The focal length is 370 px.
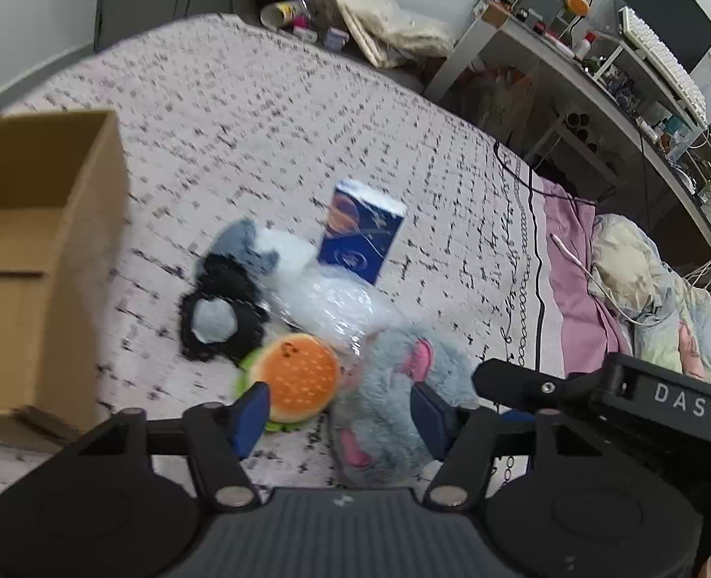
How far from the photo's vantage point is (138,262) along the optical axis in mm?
232

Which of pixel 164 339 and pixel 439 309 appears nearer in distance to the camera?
pixel 164 339

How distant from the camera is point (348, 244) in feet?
0.88

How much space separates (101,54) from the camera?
1.117 feet

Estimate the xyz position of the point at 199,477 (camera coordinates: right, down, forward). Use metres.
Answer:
(-0.031, 0.038, 0.062)

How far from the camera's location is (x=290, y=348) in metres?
0.20

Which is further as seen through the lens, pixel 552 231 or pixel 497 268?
pixel 552 231

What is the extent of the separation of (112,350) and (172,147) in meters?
0.21

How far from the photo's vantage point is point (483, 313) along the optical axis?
0.32 metres

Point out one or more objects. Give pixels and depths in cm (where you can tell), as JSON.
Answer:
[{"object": "grey plush", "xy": [395, 392], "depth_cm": 18.6}, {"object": "open cardboard box", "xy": [27, 269]}, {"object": "bed", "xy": [297, 147], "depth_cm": 36.4}]

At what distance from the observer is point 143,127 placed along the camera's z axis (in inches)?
11.81

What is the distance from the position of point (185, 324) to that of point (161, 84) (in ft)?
1.10

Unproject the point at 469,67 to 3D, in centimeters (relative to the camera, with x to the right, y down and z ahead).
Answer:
(25.9, -49.9, 68.6)

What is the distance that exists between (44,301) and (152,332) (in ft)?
0.33

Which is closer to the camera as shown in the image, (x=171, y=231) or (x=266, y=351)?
(x=266, y=351)

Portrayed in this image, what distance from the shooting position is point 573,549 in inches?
1.53

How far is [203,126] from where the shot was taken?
0.33 meters

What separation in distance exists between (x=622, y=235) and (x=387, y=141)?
1.399 feet
